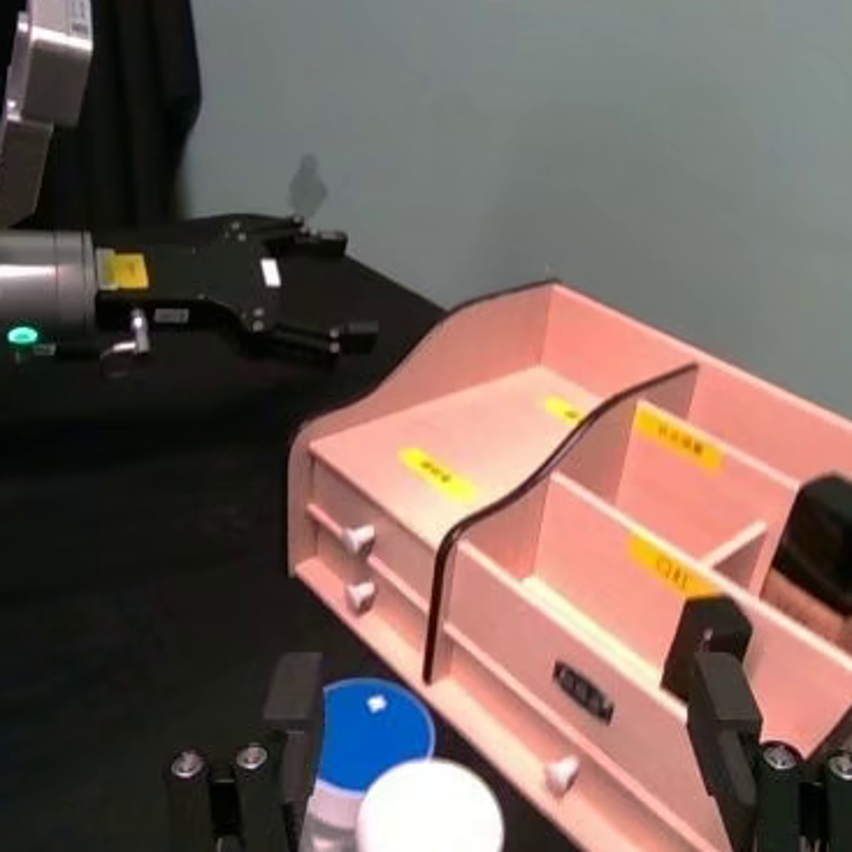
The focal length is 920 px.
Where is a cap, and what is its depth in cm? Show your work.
Location: (426, 834)
Opposite edges: (357, 830), (496, 805)
Apparent size = √((496 - 357)² + (830 - 805)²) = 141 px
True size ≈ 3.3 cm
Distance = focal length · true size / apparent size = 920 · 3.3 / 141 = 21.5 cm
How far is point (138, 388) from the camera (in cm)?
65.3
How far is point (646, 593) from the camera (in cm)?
39.5
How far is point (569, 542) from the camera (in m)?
0.42
